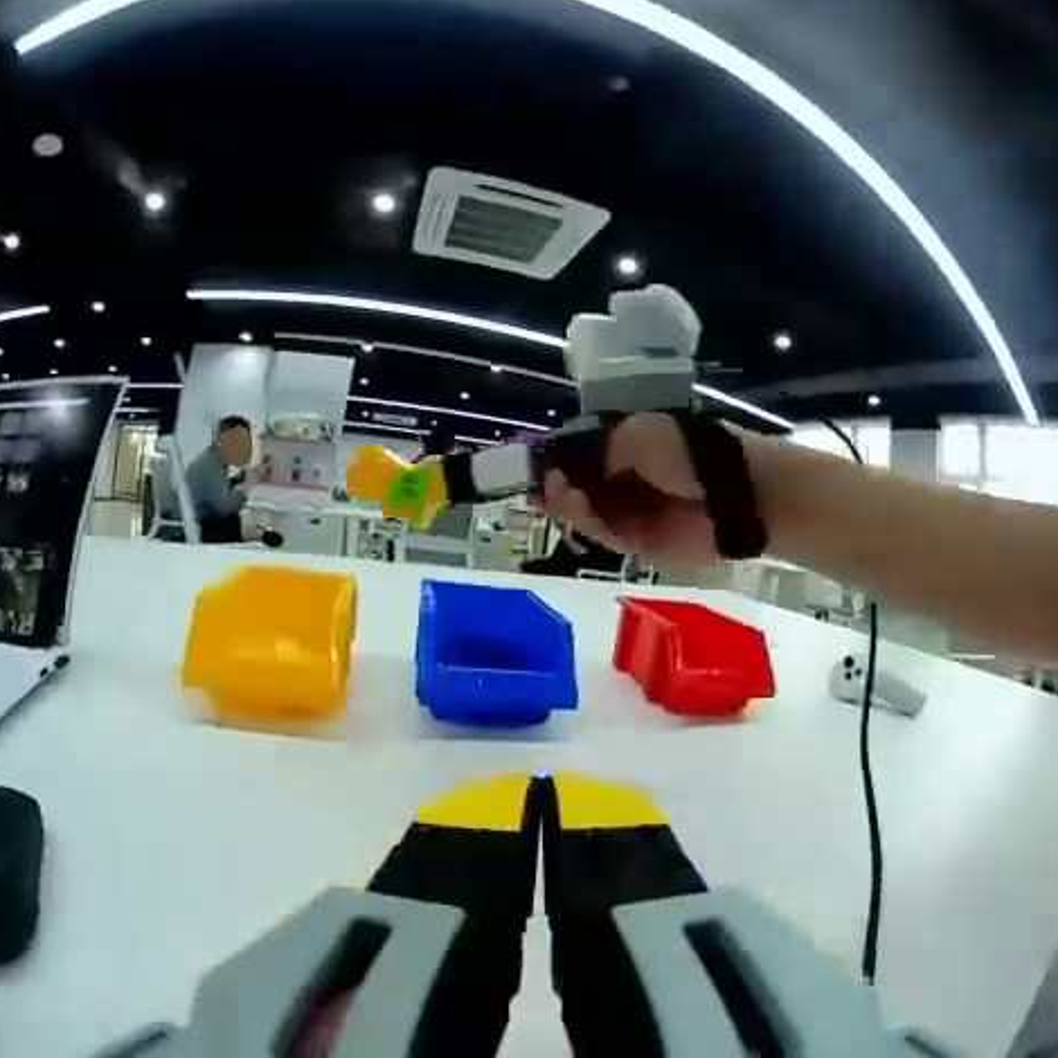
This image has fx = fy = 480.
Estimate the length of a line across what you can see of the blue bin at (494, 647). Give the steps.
Real size ~ 11.5 cm
Edge pixels: (417, 653), (572, 653)
Size in the image = 572 - 417 = 155 px
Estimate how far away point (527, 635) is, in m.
0.448
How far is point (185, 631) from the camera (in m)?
0.394
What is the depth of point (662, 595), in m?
1.124
